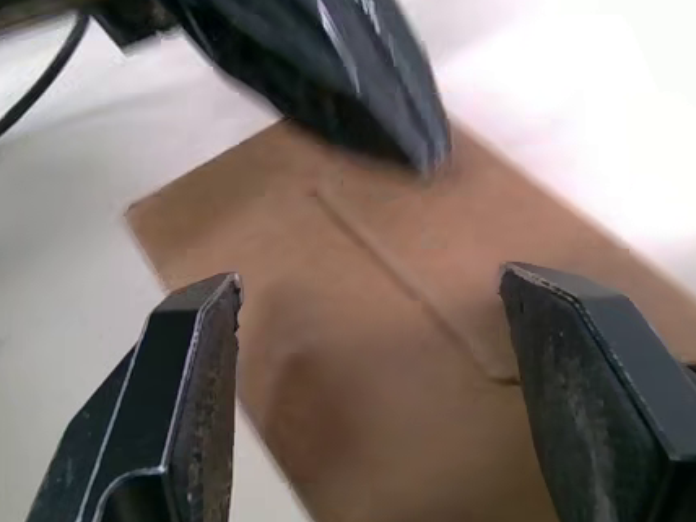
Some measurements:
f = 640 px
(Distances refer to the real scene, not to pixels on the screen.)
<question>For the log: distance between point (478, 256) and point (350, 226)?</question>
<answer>2.3 cm</answer>
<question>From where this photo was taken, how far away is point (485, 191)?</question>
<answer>12.6 cm</answer>
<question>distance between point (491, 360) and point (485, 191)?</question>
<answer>4.0 cm</answer>
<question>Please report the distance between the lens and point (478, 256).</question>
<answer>11.1 cm</answer>
